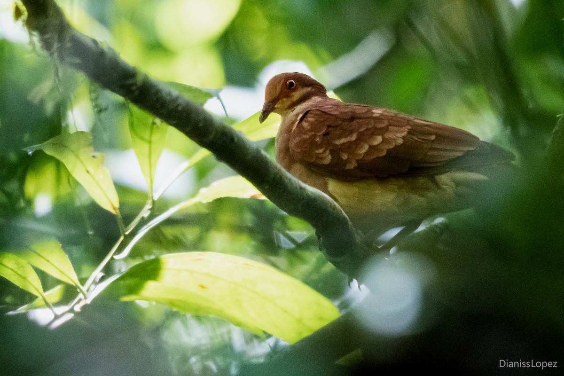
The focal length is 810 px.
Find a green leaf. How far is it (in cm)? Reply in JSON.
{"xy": [231, 293], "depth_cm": 55.1}
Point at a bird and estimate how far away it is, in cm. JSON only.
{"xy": [378, 158], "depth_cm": 70.1}
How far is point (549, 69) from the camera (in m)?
0.656
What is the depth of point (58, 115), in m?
0.628
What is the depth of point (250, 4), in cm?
90.7
